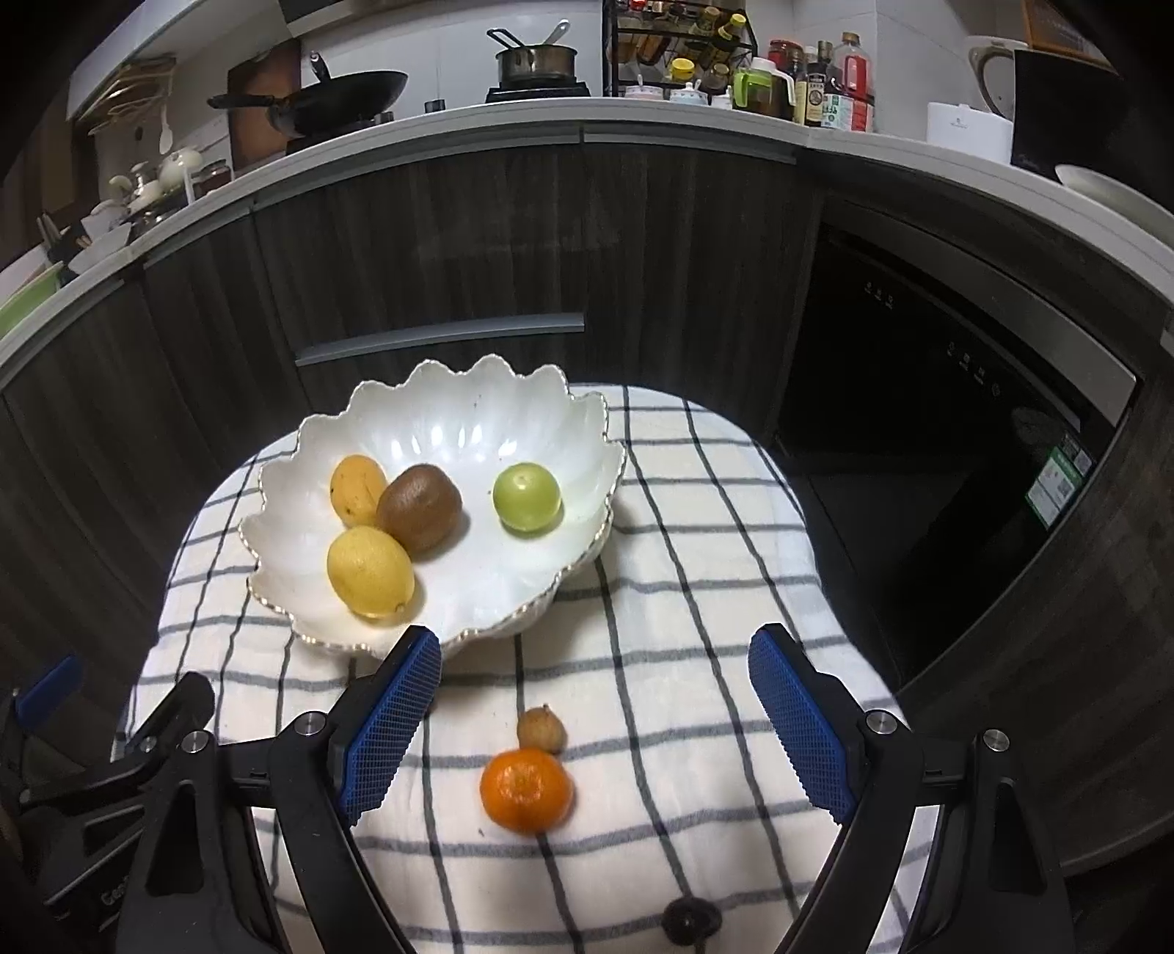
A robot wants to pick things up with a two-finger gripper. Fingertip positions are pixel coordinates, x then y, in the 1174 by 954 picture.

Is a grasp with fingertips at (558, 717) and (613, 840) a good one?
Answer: No

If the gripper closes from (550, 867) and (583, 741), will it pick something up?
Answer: No

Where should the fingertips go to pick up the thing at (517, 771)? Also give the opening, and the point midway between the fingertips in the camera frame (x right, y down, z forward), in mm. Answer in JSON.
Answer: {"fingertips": [[483, 836], [574, 752]], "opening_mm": 69, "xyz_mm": [-34, 151, 199]}

